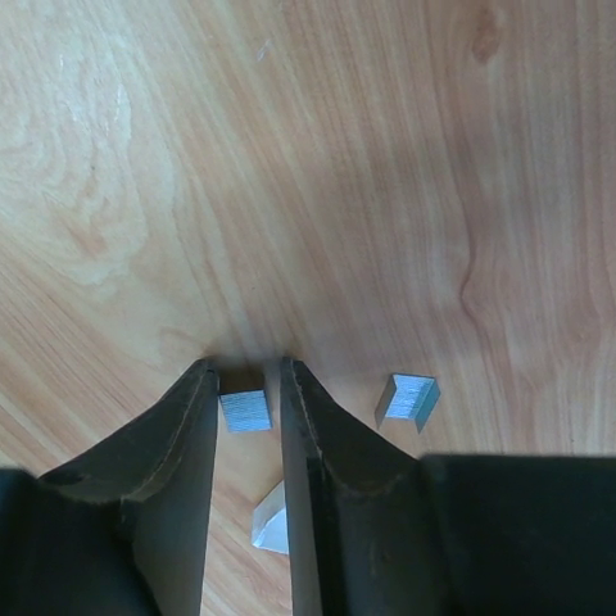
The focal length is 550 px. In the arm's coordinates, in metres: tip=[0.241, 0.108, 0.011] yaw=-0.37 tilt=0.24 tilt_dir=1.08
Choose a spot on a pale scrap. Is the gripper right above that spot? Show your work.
Pale scrap: at (271, 526)
Where the gripper would land: (226, 368)
Error right in the picture ≈ 0.012 m
Error up in the picture ≈ -0.063 m
Picture right, in the arm's axes = (cos(yaw), sin(yaw)) = (cos(-0.37), sin(-0.37)) = (0.932, -0.362)
Picture up, in the arm's axes = (-sin(yaw), cos(yaw)) = (0.362, 0.932)
Move = error right × picture right + error up × picture up = 0.012 × (0.932, -0.362) + (-0.063) × (0.362, 0.932) = (-0.012, -0.063) m
Target = tip + move = (0.241, 0.108) + (-0.012, -0.063) = (0.229, 0.045) m
Length of the move = √((-0.012)² + (-0.063)²) = 0.064 m
Lined up (within 0.02 m)? 0.064 ≥ 0.02, so no
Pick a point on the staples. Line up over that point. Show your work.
Staples: at (245, 412)
Where the gripper would land: (226, 368)
Error right in the picture ≈ 0.005 m
Error up in the picture ≈ -0.015 m
Picture right, in the arm's axes = (cos(yaw), sin(yaw)) = (cos(-0.37), sin(-0.37)) = (0.932, -0.362)
Picture up, in the arm's axes = (-sin(yaw), cos(yaw)) = (0.362, 0.932)
Move = error right × picture right + error up × picture up = 0.005 × (0.932, -0.362) + (-0.015) × (0.362, 0.932) = (-0.001, -0.016) m
Target = tip + move = (0.241, 0.108) + (-0.001, -0.016) = (0.240, 0.092) m
Length of the move = √((-0.001)² + (-0.016)²) = 0.016 m
Already lined up (within 0.02 m)? 0.016 < 0.02, so yes
